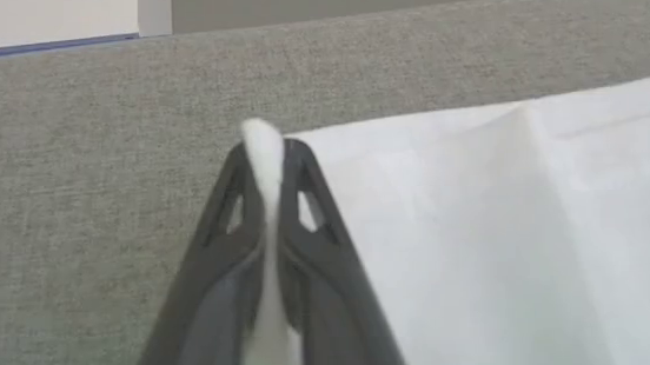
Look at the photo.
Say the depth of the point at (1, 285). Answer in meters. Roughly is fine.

Somewhere near 0.13 m.

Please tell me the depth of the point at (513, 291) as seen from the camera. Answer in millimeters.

That's 151 mm.

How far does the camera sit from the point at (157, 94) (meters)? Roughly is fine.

About 0.16 m.

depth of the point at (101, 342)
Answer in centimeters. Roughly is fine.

The point at (101, 342) sits about 13 cm away.

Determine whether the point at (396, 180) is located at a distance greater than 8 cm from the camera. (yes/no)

yes

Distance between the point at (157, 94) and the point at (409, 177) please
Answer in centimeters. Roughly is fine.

Best guess: 7 cm.

